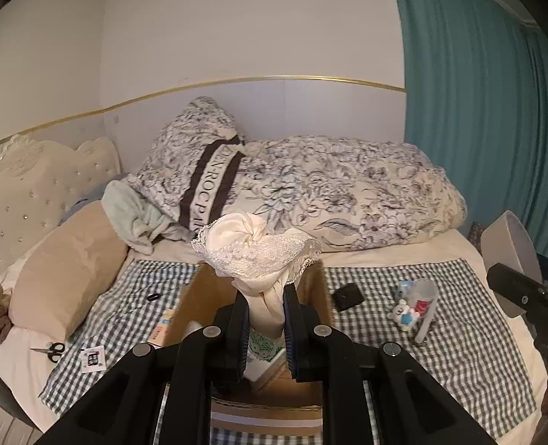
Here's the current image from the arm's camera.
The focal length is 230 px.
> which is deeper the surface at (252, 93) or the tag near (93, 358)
I think the surface at (252, 93).
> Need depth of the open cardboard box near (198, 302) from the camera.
I'd estimate 37.6 cm.
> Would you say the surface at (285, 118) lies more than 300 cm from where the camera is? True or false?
false
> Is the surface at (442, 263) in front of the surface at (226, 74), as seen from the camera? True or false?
true
